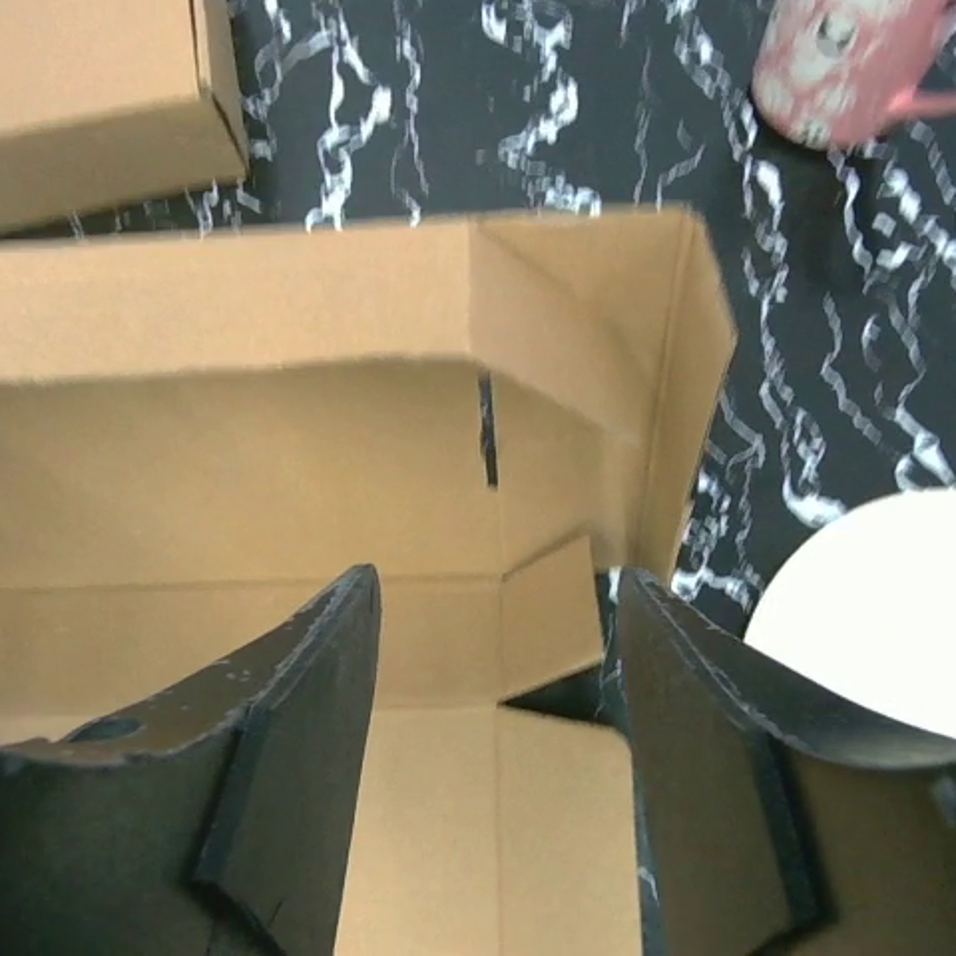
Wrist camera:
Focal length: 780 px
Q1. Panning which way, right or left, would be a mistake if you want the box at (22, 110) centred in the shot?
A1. right

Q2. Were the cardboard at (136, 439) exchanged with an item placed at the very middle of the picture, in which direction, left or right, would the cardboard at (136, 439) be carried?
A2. right

